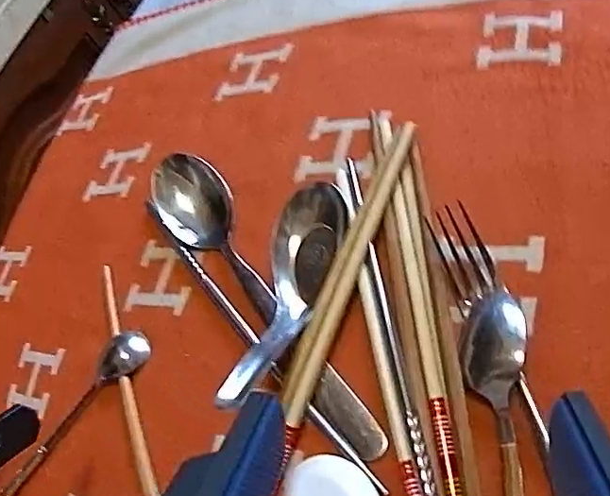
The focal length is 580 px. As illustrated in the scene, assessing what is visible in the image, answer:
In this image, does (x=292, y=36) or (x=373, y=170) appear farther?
(x=292, y=36)

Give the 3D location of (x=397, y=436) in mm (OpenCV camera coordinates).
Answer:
(33, 70, 207)

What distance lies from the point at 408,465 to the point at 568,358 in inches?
2.86

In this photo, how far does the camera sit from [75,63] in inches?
22.61

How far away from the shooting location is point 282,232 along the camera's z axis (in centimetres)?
28.0

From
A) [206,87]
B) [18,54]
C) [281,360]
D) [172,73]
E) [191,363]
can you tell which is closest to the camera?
[281,360]

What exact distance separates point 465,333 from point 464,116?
117 millimetres

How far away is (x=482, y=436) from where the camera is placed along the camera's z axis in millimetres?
200

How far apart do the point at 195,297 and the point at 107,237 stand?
98 mm

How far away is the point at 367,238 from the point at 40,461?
22.6 cm

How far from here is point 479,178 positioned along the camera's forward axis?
0.838 feet

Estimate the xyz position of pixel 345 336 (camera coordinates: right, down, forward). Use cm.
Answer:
(1.7, 3.8, 24.7)

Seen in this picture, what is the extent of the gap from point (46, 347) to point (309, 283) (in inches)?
7.38

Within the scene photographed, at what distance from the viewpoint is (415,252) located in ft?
0.81

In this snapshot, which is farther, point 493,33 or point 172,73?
point 172,73

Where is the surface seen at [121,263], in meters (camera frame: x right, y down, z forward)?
(-0.112, 0.009, 0.338)

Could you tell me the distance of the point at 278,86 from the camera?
1.159 ft

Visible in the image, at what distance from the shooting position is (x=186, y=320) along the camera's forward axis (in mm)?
292

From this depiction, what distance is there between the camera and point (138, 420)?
0.898 ft

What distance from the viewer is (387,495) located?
0.20 m

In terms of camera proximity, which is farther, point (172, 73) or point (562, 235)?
point (172, 73)

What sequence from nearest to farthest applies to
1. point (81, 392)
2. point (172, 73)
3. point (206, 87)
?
point (81, 392) < point (206, 87) < point (172, 73)

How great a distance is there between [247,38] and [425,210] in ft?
0.72
